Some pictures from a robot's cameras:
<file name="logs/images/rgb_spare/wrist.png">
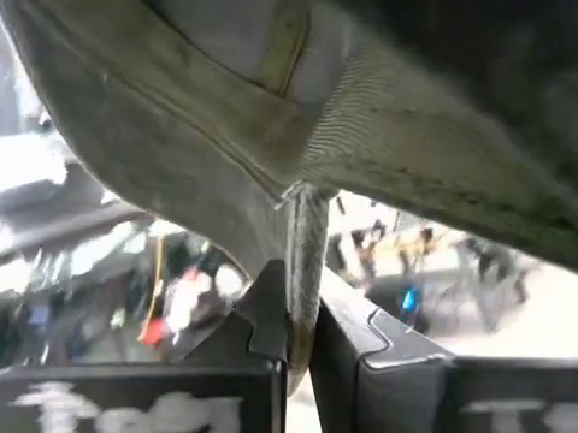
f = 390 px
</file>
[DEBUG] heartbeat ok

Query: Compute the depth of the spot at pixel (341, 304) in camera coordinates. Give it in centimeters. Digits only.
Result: 7.8
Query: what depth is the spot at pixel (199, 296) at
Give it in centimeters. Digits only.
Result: 421.8
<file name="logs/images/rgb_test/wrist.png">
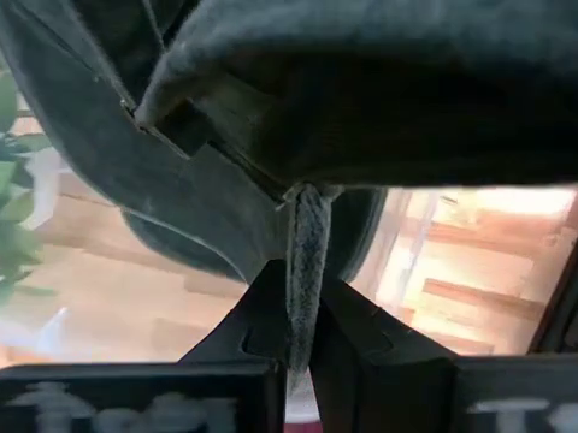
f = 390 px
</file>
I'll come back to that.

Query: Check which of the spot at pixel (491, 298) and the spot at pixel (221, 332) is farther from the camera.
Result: spot at pixel (491, 298)
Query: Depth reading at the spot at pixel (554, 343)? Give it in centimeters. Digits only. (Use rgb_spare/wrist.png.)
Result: 262.9
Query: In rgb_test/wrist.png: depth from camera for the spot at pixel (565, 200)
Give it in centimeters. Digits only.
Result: 28.7
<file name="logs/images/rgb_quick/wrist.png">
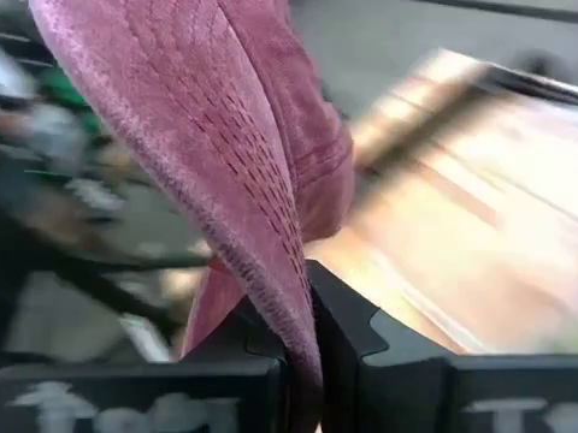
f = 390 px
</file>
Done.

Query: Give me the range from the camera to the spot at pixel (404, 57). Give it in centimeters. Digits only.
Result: 228.1
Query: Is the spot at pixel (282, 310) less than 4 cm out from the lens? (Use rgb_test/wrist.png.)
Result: no
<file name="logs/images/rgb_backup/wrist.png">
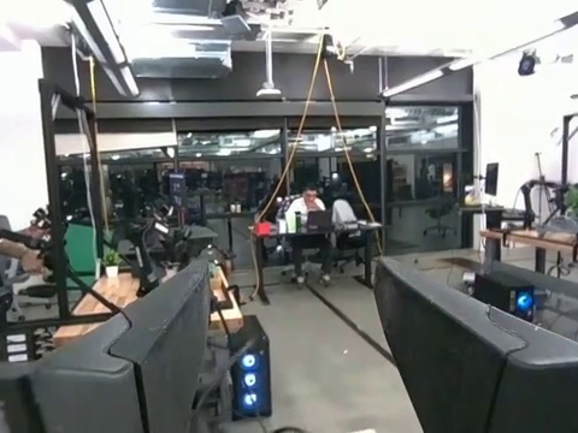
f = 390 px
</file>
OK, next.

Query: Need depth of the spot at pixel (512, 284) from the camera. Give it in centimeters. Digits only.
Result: 308.9
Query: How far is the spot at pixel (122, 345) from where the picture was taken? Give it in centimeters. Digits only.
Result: 6.1
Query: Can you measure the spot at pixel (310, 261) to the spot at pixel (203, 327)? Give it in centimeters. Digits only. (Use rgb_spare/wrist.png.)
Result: 430.8
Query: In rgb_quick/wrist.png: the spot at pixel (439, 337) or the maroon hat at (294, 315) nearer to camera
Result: maroon hat at (294, 315)
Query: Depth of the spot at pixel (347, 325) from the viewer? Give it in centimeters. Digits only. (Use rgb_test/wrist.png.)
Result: 6.9
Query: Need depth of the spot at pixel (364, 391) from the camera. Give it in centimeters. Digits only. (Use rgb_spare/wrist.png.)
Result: 5.8
